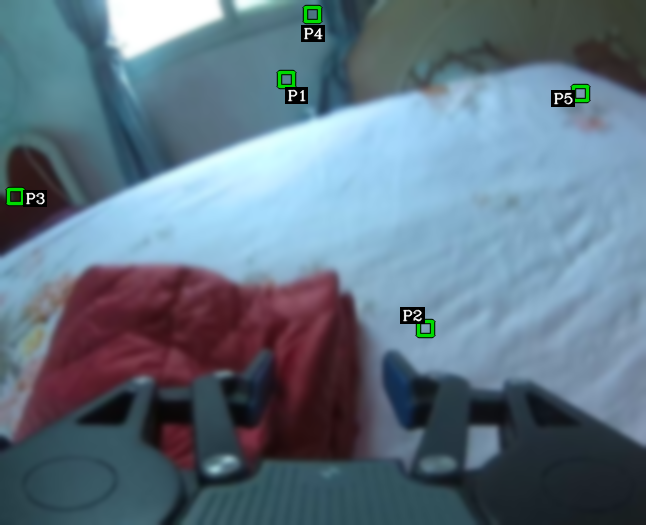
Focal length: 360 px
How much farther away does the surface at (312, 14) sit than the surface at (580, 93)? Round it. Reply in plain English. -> Looks like 27 inches.
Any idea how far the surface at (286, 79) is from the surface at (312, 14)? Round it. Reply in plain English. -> About 11 inches.
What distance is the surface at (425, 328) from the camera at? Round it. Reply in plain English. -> The depth is 10 inches.
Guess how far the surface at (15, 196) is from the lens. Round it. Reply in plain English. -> The depth is 49 inches.
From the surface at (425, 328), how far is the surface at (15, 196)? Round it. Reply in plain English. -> I'd say 71 inches.
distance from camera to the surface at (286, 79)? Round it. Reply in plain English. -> 52 inches from the camera.
